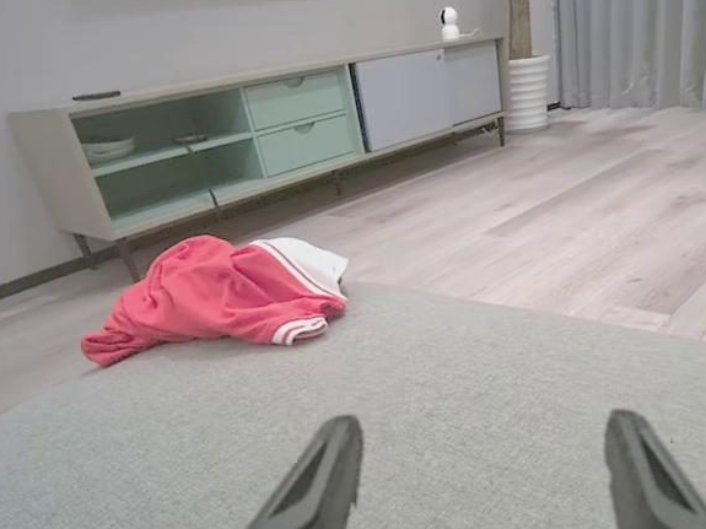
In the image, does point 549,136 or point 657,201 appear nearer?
point 657,201

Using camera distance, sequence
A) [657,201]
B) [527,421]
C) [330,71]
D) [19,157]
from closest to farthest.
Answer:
[527,421]
[657,201]
[19,157]
[330,71]

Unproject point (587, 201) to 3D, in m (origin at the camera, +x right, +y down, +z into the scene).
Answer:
(0.785, -0.221, 2.005)

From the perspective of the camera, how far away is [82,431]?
420mm

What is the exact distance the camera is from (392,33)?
2990 mm

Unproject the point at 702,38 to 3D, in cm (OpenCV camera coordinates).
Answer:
(190.7, -125.8, 327.0)

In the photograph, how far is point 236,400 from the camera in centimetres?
40.3

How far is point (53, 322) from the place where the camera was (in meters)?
1.822

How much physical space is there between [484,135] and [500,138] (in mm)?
231

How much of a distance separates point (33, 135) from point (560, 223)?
1.553 meters

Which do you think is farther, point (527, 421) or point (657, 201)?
point (657, 201)

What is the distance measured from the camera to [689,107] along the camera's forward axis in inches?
133.22

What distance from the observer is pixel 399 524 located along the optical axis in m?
0.254

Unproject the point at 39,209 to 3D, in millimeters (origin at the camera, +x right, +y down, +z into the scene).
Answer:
(-963, -155, 2166)

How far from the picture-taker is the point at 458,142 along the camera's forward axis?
11.162 feet

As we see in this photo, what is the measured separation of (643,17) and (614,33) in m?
0.195

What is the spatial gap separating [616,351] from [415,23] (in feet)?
9.658

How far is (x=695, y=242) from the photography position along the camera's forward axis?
58.81 inches

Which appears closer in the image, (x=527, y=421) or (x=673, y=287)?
(x=527, y=421)

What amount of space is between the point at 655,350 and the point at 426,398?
15.7 centimetres

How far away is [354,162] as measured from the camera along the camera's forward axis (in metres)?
2.491

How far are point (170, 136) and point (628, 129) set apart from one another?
2148 mm

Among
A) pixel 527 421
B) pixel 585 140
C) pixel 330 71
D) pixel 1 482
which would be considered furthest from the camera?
pixel 585 140
